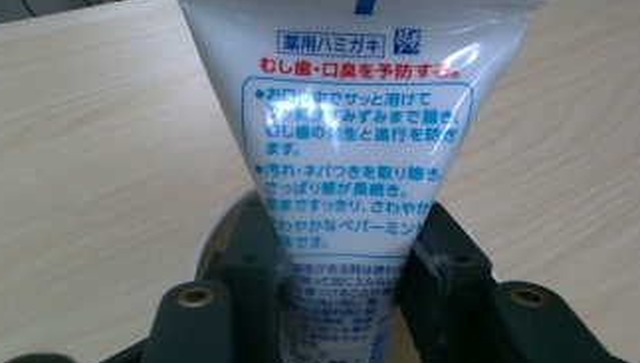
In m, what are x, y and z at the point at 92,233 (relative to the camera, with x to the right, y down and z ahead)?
(-0.112, 0.025, 0.203)

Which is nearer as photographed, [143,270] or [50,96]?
[143,270]

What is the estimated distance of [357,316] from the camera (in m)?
0.09

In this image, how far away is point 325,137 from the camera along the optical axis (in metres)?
0.08

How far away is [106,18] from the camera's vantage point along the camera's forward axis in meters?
0.30

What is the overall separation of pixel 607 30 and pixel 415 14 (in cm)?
39.7

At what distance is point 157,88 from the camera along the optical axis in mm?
268

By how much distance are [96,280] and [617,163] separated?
1.033ft

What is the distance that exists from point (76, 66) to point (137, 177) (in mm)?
102

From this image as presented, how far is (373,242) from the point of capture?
0.280 feet

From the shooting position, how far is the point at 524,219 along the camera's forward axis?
0.25 meters

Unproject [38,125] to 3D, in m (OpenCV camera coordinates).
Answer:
(-0.160, -0.032, 0.237)

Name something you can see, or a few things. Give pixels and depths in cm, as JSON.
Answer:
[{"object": "white toothpaste tube", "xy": [353, 161], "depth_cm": 8.3}]

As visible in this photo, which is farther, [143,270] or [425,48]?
[143,270]

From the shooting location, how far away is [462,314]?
77 mm

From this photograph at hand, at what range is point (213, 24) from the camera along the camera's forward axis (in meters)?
0.08

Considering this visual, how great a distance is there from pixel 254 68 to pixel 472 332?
6.3 centimetres

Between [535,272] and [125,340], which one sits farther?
[535,272]
